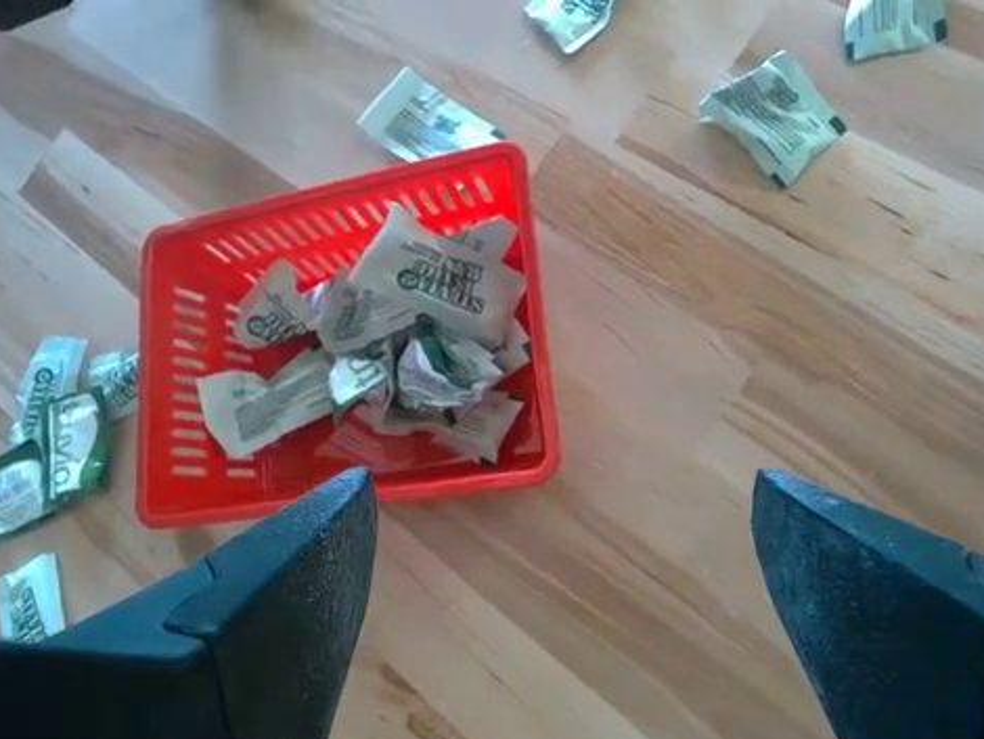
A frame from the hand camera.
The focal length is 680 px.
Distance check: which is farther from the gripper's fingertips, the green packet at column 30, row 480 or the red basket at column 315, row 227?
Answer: the green packet
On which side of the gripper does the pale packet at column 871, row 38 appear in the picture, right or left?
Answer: right
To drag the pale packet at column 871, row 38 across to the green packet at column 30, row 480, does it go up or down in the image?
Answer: down
